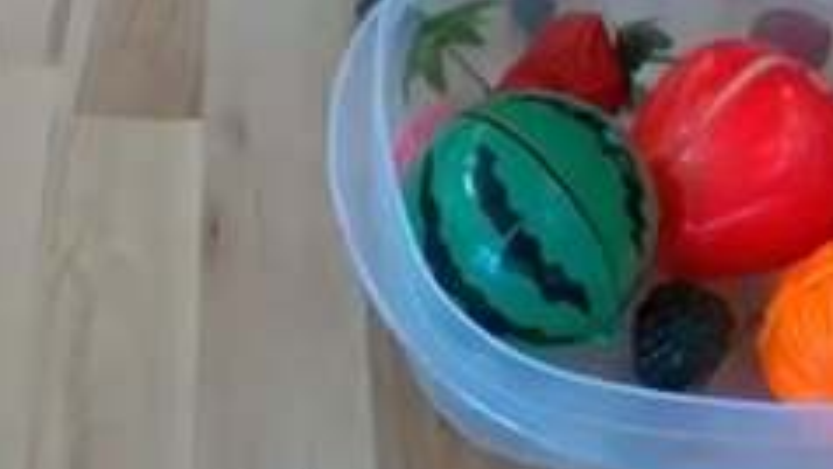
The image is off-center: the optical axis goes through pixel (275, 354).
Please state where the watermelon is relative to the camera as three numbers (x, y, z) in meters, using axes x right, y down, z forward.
(0.053, -0.036, 0.241)
